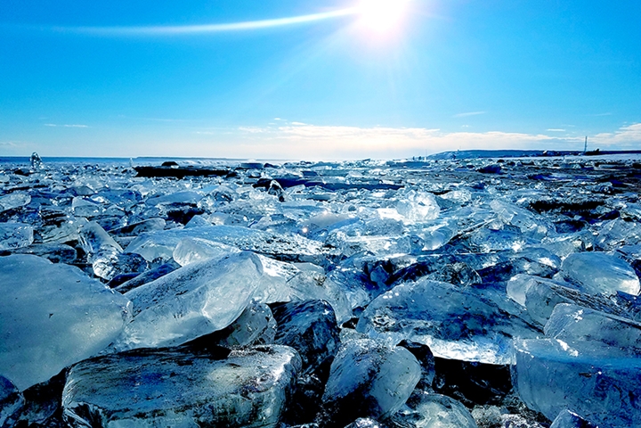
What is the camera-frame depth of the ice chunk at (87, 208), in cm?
269.7
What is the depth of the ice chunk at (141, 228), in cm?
195.7
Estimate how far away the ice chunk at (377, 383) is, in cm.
59.0
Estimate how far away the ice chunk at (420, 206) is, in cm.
247.3
